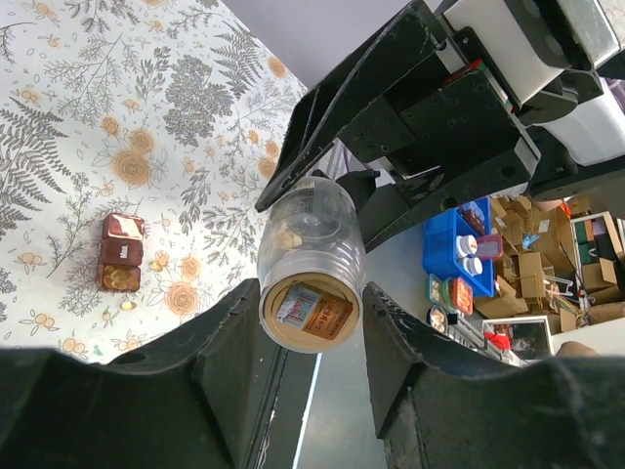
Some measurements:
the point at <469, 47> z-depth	18 cm
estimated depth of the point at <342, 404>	61 cm
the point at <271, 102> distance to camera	67 cm
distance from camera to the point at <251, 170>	60 cm
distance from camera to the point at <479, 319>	290 cm
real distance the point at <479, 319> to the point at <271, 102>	273 cm
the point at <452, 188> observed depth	20 cm
